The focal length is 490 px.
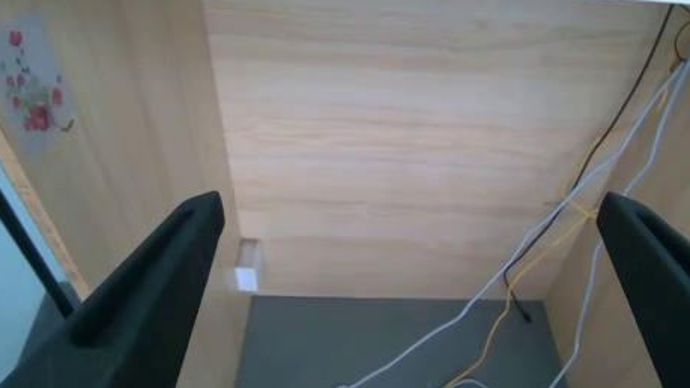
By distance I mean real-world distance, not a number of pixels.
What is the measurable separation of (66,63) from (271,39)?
41.0 centimetres

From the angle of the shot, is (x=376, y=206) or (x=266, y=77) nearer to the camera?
(x=266, y=77)

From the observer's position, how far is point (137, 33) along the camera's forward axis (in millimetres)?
537

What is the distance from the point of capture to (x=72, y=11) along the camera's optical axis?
416 mm

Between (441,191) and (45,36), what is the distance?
0.723 m

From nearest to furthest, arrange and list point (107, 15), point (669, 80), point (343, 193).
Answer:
point (107, 15)
point (669, 80)
point (343, 193)

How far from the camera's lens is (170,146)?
2.079 feet

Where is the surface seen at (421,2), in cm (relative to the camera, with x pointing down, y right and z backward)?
(-27.1, 11.2, -74.5)

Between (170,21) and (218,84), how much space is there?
0.207 meters

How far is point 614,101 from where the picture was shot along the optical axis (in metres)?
0.840

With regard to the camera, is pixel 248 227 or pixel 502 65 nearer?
pixel 502 65

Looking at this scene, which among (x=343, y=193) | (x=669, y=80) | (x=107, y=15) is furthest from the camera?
(x=343, y=193)

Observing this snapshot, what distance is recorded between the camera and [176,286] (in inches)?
4.14

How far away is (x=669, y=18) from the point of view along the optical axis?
29.21 inches

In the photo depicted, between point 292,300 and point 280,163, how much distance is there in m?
0.390

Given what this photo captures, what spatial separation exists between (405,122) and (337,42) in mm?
178

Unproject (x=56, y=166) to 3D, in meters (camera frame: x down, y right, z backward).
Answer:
(-0.019, -0.211, -0.395)

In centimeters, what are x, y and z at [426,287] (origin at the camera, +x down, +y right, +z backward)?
(22.3, 19.3, -117.1)

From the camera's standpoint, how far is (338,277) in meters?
1.144

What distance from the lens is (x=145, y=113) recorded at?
554mm

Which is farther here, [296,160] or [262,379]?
[262,379]

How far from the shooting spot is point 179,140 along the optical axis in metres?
0.667

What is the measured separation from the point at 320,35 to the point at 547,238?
0.632 metres
